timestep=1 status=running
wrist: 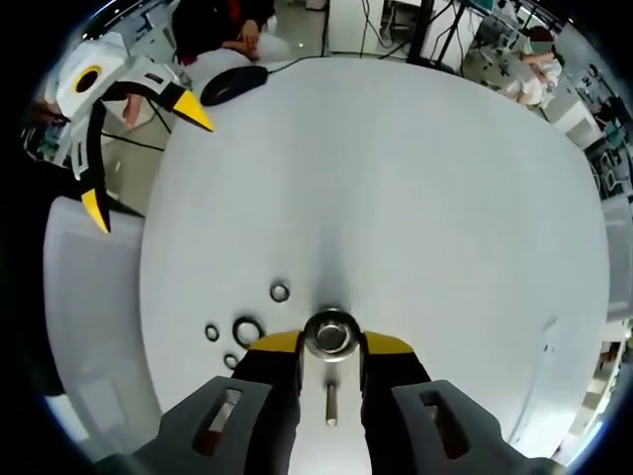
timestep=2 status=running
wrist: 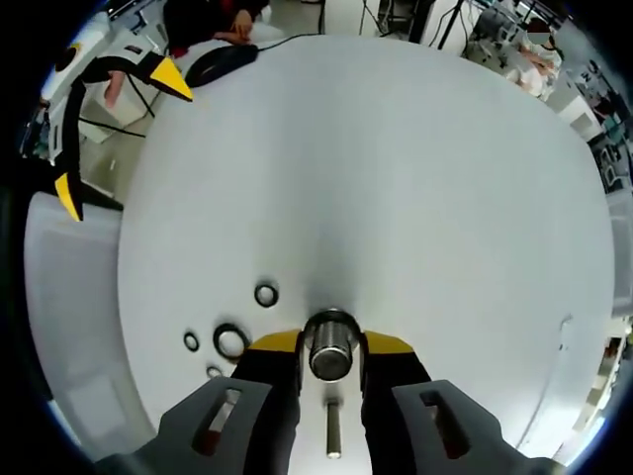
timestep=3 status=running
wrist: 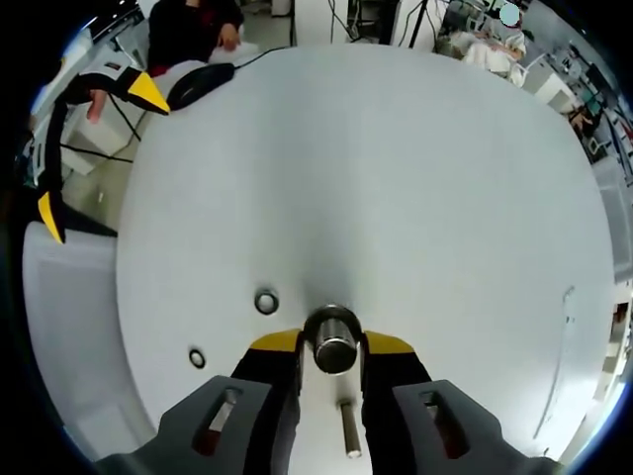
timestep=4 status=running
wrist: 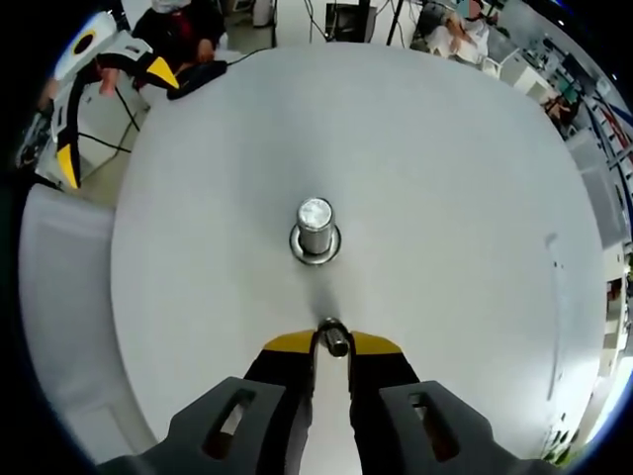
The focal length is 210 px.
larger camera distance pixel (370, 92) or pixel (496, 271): pixel (370, 92)
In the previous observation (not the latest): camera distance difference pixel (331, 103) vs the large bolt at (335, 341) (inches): 4.2
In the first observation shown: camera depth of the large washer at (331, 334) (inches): 4.9
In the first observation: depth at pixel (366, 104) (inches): 8.9
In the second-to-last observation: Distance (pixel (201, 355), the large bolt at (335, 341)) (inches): 5.4
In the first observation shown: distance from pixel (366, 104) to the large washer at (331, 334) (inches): 10.3
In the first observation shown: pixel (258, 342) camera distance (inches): 3.4
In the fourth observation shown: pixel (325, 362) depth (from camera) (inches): 5.5
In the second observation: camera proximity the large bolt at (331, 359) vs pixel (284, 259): large bolt at (331, 359)
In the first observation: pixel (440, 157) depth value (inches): 8.2
